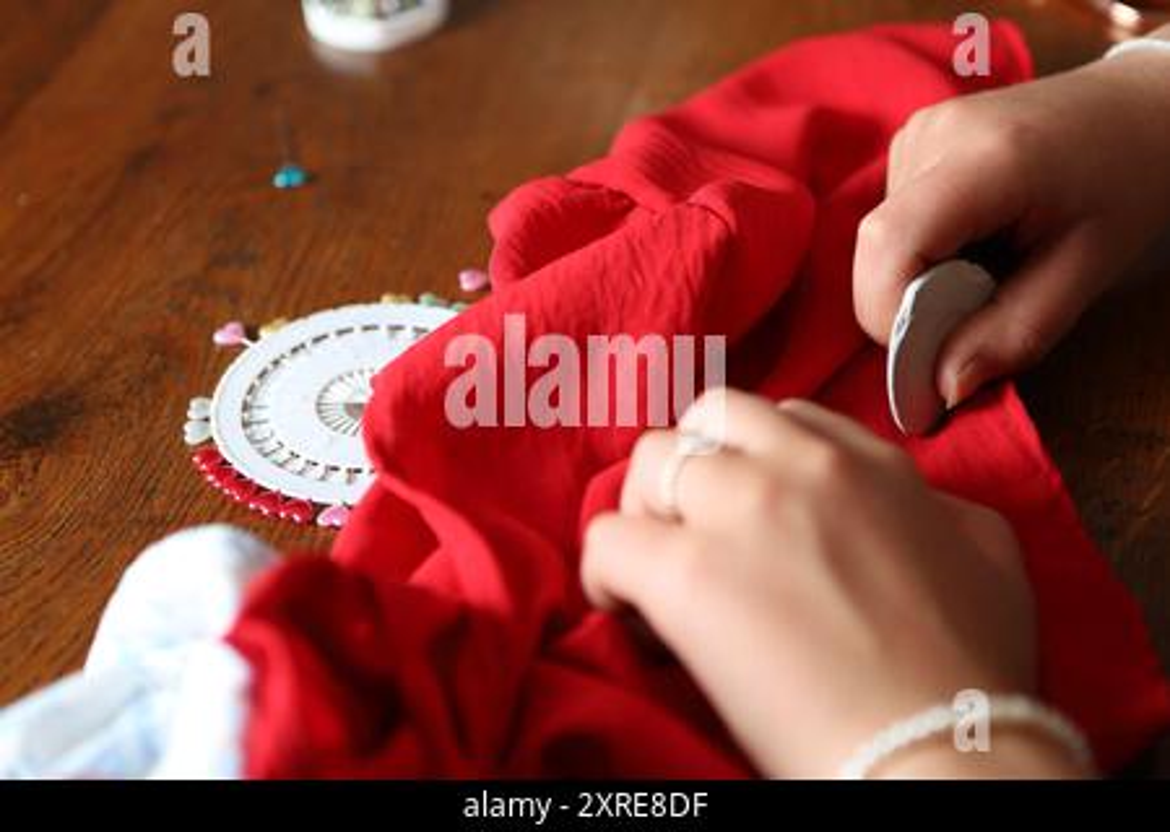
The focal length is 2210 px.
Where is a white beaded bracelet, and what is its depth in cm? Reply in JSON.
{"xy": [952, 718], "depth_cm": 50.3}
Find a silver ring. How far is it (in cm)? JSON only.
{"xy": [677, 466], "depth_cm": 54.3}
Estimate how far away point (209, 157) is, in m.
0.808
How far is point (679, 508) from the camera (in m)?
0.542
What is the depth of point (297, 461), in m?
0.658
